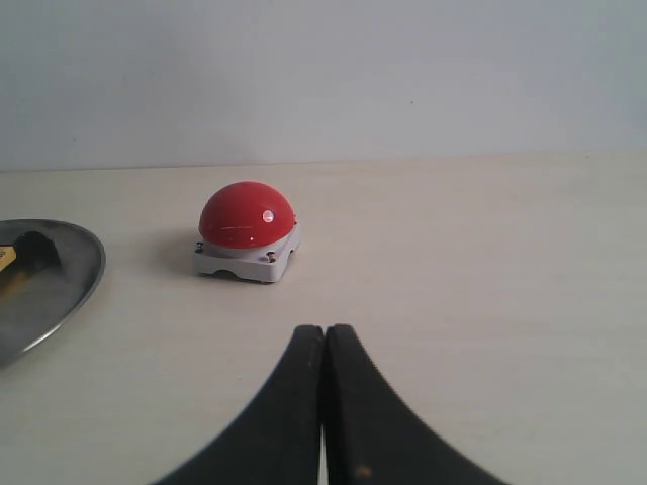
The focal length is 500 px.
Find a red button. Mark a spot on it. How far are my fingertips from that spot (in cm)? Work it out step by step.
Where the fingertips would meet: pixel (328, 363), depth ≈ 12.0 cm
Red button: pixel (248, 214), depth ≈ 44.4 cm
Ahead = object depth - fingertip depth = 44.4 - 12.0 = 32.4 cm
Right of the fingertips ≈ -6.7 cm
Down from the fingertips ≈ -4.2 cm
Total distance = sqrt(ahead^2 + right^2 + down^2) = sqrt(32.4^2 + (-6.7)^2 + (-4.2)^2) = 33.4 cm
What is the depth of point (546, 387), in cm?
34.2
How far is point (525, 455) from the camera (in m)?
0.300
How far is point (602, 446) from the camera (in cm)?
30.3
